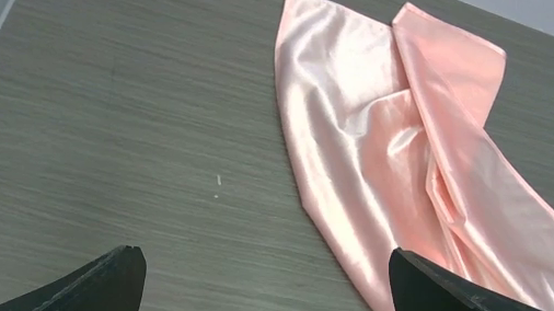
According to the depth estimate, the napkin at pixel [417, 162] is 49.7 centimetres from the camera.
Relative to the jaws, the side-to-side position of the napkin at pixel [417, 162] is 17.0 centimetres to the right.
